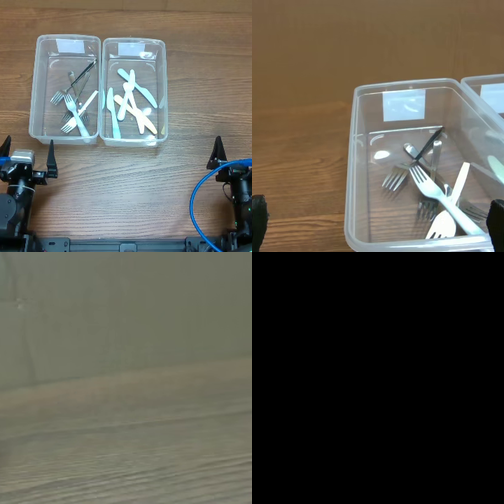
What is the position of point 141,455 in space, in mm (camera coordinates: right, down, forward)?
(16, 84, 428)

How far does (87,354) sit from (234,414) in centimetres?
24.9

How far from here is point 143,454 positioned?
16.91 inches

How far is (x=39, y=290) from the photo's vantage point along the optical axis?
0.576m

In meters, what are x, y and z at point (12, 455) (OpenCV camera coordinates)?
(-0.134, 0.092, 0.455)

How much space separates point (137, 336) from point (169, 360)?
2.55 inches

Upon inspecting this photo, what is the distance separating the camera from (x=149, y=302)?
0.595m

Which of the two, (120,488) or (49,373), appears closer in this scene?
(120,488)

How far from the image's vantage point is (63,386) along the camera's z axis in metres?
0.617

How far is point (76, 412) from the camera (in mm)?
531

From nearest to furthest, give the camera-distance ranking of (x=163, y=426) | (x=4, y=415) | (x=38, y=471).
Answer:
(x=38, y=471), (x=163, y=426), (x=4, y=415)

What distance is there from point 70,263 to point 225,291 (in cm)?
22.8

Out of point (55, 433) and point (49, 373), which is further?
point (49, 373)

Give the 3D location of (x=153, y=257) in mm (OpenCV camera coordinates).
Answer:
(37, -168, 569)

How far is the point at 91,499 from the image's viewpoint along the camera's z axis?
372 mm

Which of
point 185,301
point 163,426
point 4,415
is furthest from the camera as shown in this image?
point 185,301

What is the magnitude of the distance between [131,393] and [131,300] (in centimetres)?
13.8

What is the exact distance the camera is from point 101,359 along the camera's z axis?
62.7 centimetres

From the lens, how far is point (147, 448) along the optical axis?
0.438 metres

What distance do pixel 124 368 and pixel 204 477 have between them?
28.7 cm

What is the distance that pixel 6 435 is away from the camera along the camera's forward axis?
498 millimetres

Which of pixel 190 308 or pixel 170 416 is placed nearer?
pixel 170 416
